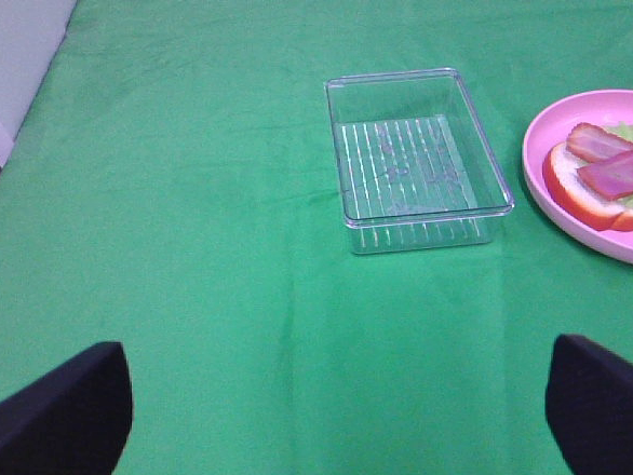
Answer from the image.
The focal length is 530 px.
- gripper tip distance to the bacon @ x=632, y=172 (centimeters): 43
